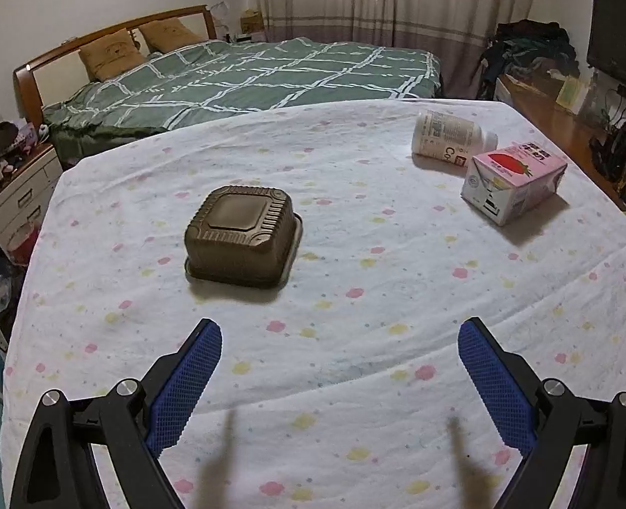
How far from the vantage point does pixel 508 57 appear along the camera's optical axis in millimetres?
1471

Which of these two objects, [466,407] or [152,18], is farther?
[152,18]

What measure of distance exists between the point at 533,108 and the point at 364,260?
146.1cm

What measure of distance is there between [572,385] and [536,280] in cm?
7.9

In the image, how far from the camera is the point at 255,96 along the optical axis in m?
0.98

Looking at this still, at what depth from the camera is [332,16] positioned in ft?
7.57

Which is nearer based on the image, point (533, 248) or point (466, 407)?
point (466, 407)

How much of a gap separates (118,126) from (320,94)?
2.622ft

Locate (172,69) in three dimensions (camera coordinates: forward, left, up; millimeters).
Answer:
(1553, 924, 1157)

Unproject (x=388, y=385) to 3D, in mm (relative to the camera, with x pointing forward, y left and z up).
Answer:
(133, -35, -62)

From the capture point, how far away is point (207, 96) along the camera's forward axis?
1.03 meters

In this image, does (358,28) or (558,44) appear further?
(358,28)

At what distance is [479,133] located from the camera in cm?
24.1

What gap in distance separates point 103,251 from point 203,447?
6.65 inches

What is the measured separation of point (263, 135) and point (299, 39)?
212.6 cm

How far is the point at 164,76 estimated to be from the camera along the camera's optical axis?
1.47 metres

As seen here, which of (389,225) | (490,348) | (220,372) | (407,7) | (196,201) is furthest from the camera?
(407,7)

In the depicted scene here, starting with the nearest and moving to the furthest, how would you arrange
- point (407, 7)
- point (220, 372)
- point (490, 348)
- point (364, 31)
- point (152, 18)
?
1. point (490, 348)
2. point (220, 372)
3. point (152, 18)
4. point (407, 7)
5. point (364, 31)

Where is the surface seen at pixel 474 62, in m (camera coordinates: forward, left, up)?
(2.092, -1.438, 1.740)

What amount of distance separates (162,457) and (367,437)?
0.313ft

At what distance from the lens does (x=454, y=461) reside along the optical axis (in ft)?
0.33

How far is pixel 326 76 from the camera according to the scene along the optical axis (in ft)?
3.67

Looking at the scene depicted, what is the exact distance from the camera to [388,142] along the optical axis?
29.9cm
